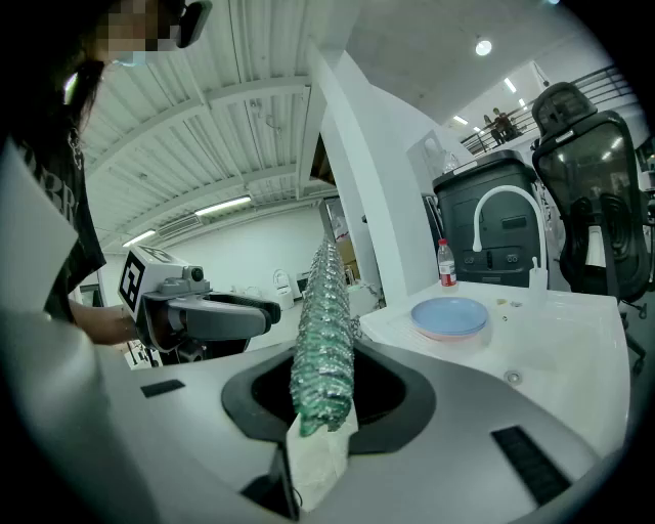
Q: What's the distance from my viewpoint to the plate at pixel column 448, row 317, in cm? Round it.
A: About 43 cm
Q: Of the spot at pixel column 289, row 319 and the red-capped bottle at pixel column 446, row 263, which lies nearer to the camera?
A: The red-capped bottle at pixel column 446, row 263
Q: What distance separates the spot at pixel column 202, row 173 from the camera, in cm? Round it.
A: About 196 cm
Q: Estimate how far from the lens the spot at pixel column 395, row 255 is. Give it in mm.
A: About 695 mm
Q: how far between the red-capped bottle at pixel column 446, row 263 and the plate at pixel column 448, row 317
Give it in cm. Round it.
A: About 22 cm
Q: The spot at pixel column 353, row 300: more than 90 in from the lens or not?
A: No
